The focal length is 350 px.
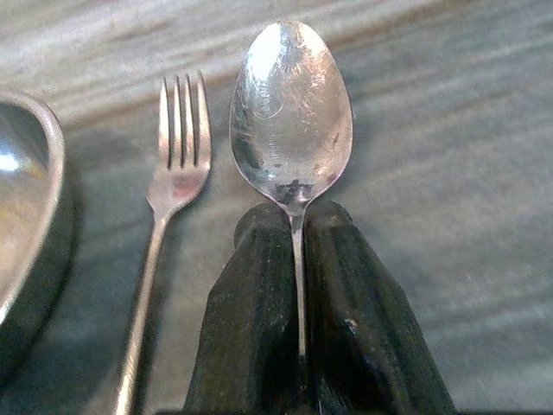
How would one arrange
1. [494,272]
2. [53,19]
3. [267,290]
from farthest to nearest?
[53,19]
[494,272]
[267,290]

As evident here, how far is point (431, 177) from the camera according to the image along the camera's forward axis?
10.5 cm

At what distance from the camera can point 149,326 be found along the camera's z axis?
99mm

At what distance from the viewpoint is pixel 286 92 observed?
0.122 m

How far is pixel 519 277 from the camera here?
3.40 inches

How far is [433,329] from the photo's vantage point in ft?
0.276

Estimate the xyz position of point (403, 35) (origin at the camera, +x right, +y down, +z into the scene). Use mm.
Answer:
(49, -64, 132)

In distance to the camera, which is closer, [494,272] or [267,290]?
[267,290]

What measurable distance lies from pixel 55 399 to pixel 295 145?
0.100 m

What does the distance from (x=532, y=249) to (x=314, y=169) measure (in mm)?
64

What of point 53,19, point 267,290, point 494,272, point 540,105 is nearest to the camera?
point 267,290

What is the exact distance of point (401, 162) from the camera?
0.109 m

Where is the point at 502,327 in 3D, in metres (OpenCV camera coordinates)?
(0.054, 0.030, 0.081)

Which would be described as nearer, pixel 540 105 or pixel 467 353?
pixel 467 353

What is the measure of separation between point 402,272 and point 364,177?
0.032 meters

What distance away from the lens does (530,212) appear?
93mm

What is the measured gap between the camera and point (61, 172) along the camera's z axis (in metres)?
0.106

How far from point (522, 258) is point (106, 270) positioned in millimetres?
117

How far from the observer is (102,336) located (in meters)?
0.095

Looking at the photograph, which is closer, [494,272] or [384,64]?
[494,272]

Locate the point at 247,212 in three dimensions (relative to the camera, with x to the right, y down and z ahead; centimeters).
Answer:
(-0.8, 0.3, 10.3)

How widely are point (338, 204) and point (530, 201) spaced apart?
0.172ft

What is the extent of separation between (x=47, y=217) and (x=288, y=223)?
0.068 metres
